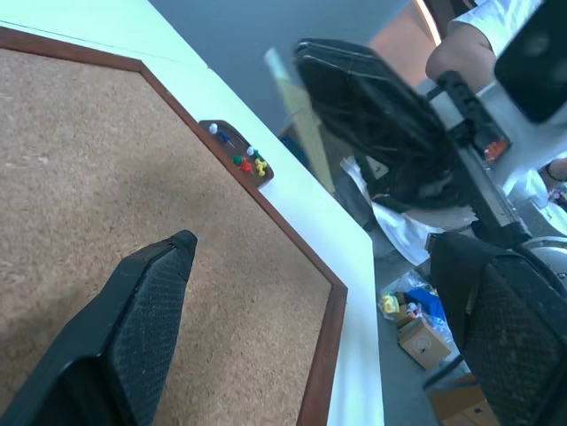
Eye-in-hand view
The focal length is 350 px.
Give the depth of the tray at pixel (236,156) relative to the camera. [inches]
13.8in.
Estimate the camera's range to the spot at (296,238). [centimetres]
32.8cm.
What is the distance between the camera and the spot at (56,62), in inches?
8.9in.
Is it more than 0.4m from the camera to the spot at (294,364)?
No.
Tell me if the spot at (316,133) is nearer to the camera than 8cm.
No.
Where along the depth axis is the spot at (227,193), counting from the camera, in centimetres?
28.9cm.
